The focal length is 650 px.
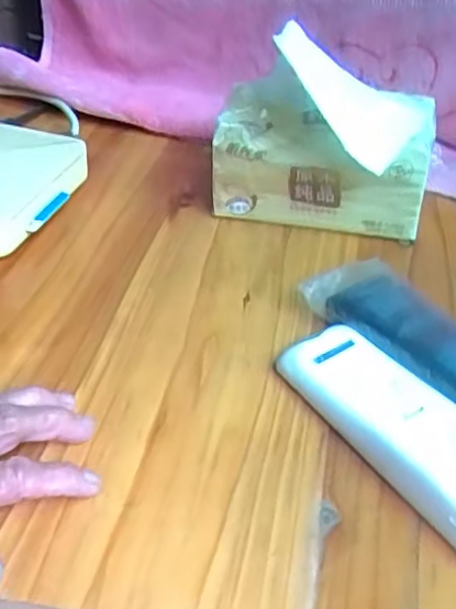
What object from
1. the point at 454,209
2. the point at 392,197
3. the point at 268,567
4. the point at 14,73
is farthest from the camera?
the point at 14,73

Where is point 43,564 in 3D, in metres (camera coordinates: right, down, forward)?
(-0.079, 0.111, 0.277)

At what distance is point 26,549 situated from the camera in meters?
0.285

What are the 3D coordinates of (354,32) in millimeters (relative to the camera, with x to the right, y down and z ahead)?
(108, -231, 564)

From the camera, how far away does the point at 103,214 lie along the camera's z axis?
512 millimetres

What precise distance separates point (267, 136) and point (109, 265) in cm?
14.5

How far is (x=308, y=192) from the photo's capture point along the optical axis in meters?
0.471

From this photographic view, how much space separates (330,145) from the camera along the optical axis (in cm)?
46.3

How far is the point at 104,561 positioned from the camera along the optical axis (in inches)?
10.95

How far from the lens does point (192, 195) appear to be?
1.736ft

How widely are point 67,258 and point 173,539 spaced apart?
236mm

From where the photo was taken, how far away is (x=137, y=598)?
0.266 m

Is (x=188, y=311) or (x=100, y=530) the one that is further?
(x=188, y=311)

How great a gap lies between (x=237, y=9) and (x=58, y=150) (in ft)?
0.734

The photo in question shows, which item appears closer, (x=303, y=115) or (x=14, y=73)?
(x=303, y=115)

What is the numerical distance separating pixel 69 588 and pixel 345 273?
9.52 inches

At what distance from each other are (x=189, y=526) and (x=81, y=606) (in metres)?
0.057

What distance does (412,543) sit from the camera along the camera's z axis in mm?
285

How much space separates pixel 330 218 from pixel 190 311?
0.449 ft

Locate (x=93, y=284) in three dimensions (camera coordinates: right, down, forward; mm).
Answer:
(-89, -13, 439)

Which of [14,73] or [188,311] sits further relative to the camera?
[14,73]

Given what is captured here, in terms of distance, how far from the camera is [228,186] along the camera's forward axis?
1.588ft

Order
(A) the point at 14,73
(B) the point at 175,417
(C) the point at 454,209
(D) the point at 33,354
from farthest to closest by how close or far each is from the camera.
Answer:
(A) the point at 14,73 → (C) the point at 454,209 → (D) the point at 33,354 → (B) the point at 175,417
